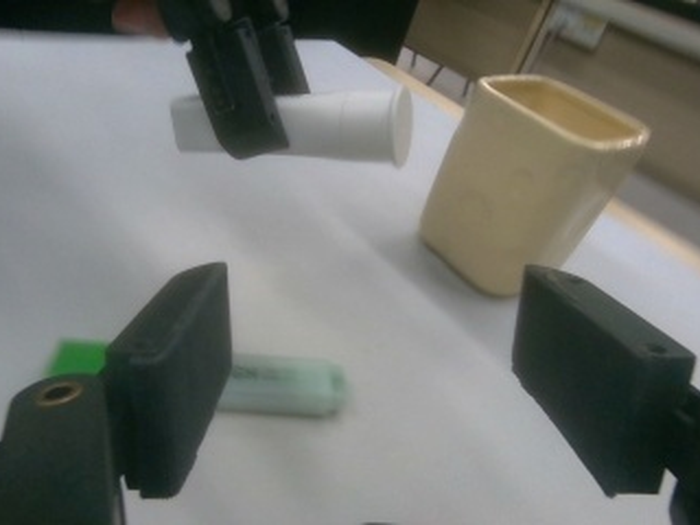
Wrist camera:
Between point 677,276 and point 497,71, the one lying at greater depth is point 497,71.
Looking at point 165,318 and point 397,248, the one further back is point 397,248.
Of point 182,33 and point 25,322, the more distant from the viewpoint is point 25,322.
The direct distance between point 165,318 and point 677,276 works out to 43 centimetres.
Relative to the camera, point 388,143 sits at a depth of 16 centimetres.
